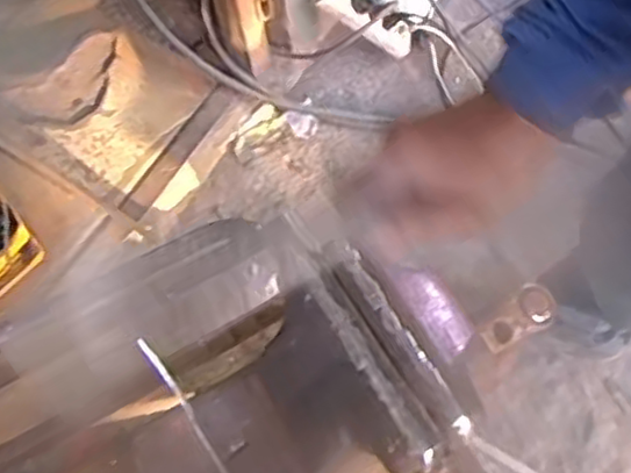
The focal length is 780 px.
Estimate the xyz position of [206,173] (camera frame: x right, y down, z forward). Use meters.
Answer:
(-0.173, -0.101, 1.259)

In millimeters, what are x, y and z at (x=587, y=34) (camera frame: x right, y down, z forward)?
(132, -98, 366)

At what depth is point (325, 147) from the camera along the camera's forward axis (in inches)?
51.28

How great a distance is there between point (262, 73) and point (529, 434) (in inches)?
27.48

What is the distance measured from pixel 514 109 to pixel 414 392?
0.550 ft

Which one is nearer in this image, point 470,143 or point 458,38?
point 470,143

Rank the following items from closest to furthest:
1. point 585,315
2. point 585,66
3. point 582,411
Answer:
point 585,66, point 585,315, point 582,411

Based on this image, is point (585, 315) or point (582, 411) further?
point (582, 411)

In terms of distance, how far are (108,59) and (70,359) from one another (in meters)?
0.76

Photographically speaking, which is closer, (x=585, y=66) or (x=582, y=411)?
(x=585, y=66)

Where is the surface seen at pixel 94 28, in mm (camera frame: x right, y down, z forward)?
(-379, -359, 1362)

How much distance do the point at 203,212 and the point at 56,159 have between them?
0.24 metres

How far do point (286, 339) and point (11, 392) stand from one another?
1.088ft

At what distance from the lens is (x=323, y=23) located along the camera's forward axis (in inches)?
52.97

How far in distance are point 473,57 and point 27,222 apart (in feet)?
2.57

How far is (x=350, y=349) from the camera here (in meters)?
0.46

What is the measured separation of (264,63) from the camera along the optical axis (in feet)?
4.17

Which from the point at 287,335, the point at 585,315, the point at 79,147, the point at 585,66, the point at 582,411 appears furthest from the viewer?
the point at 79,147

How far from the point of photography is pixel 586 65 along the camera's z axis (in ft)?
1.21

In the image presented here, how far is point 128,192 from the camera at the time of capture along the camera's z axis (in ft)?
3.99

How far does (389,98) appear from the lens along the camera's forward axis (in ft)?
4.37

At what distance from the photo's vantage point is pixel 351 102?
1.33 m

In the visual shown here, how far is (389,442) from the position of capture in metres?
0.43
